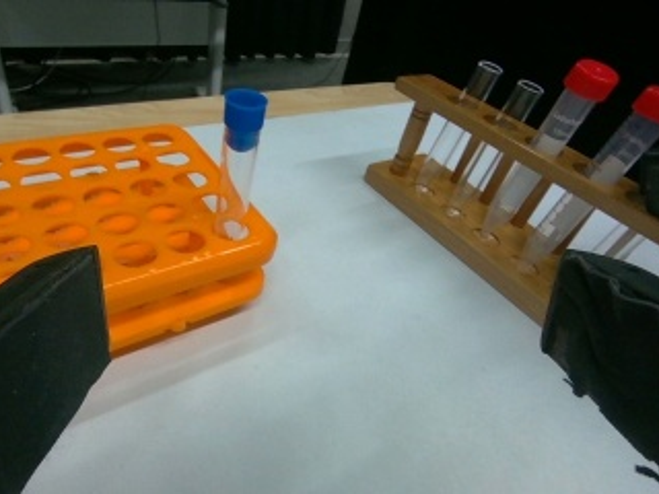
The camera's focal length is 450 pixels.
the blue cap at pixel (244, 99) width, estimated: 0.5 inches
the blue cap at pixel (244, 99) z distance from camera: 6.7 inches
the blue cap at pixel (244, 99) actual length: 0.9 inches
